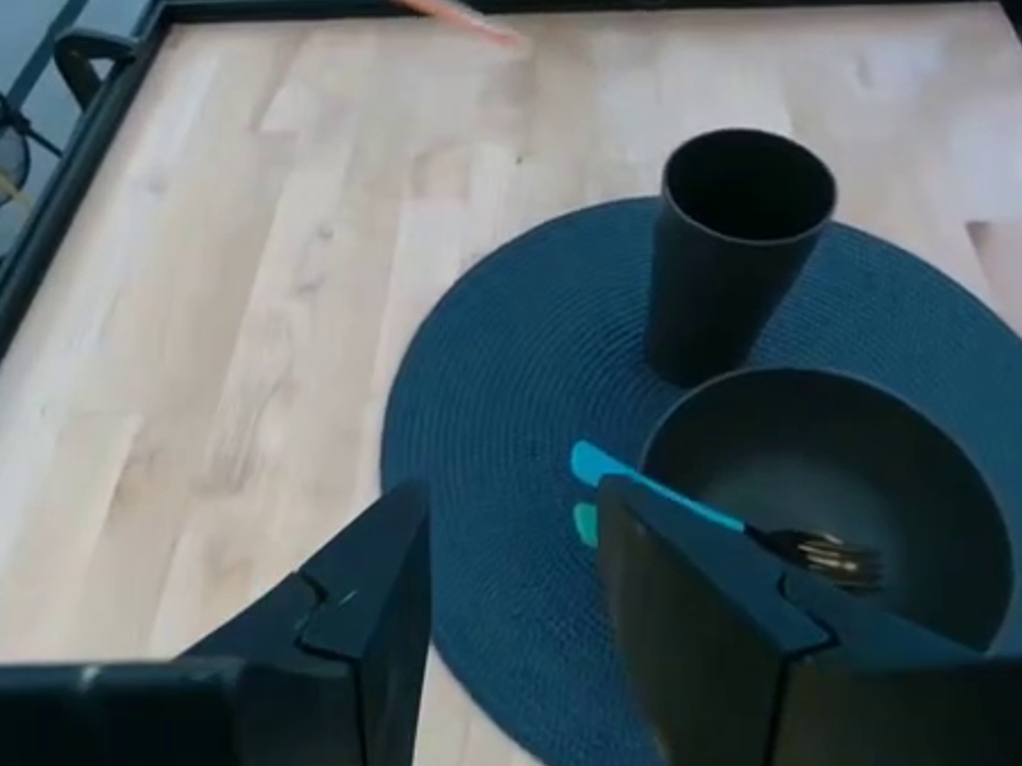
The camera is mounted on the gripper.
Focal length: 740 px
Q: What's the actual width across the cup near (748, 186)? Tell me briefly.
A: To fit around the cup near (748, 186), the fingers should spread 7.0 cm.
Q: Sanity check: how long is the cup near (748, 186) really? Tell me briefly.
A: From one end to the other, the cup near (748, 186) is roughly 13.8 cm.
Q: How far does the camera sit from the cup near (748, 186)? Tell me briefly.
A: The cup near (748, 186) is at a depth of 36.7 cm.
